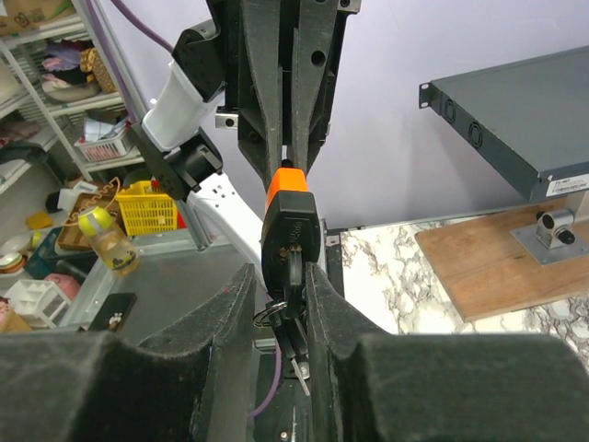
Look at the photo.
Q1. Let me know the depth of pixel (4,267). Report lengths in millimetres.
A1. approx. 1986 mm

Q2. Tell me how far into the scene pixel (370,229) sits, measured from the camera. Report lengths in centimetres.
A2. approx. 81.8 cm

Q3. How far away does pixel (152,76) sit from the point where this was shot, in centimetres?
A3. approx. 65.7 cm

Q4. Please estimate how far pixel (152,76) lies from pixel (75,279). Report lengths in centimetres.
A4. approx. 167.4 cm

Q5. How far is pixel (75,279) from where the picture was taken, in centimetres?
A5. approx. 192.8 cm

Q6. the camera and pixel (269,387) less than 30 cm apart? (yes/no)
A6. no

